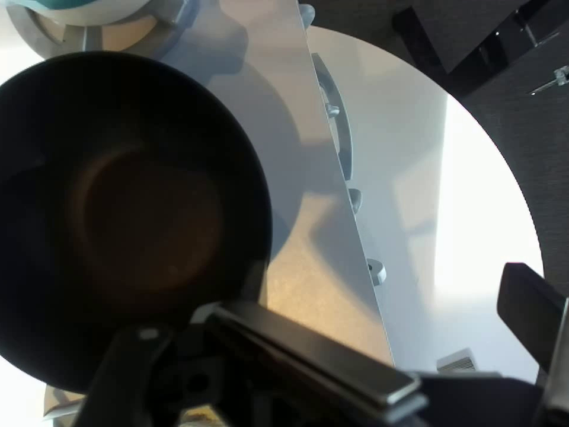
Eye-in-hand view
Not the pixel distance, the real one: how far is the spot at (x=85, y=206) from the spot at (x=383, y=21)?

Roughly 134.0 cm.

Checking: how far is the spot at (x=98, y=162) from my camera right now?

Roughly 27.4 cm.

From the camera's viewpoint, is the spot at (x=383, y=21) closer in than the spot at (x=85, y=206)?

No.

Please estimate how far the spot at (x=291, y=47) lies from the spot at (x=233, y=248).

Roughly 14.2 cm.

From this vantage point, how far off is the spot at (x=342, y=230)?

Roughly 29.7 cm.

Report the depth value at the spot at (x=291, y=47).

Roughly 29.4 cm.

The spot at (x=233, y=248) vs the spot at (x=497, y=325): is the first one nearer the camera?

Yes.

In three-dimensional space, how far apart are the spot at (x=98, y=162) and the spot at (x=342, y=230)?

Roughly 16.2 cm.

